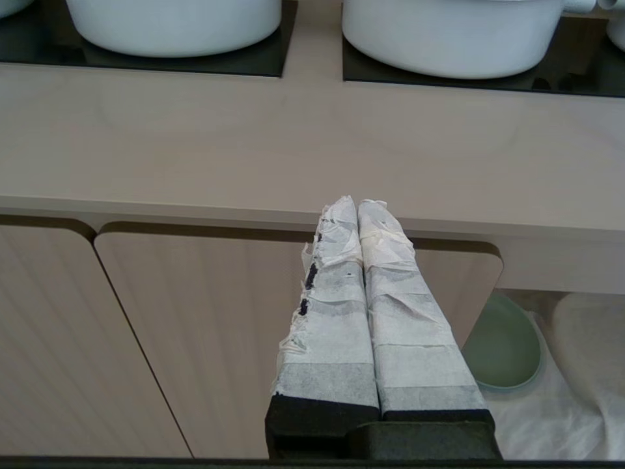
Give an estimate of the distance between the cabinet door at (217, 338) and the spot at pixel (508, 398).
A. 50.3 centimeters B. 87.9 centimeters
A.
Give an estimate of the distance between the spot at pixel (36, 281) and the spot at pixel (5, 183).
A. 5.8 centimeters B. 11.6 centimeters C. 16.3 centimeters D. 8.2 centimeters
B.
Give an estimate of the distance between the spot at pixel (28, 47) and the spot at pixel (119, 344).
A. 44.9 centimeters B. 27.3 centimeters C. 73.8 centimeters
A.
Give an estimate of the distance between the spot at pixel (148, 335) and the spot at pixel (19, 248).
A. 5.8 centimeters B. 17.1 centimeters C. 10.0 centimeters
B.
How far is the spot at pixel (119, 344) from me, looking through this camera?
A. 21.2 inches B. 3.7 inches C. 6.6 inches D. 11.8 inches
A.
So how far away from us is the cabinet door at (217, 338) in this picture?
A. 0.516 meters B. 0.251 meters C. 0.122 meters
A.
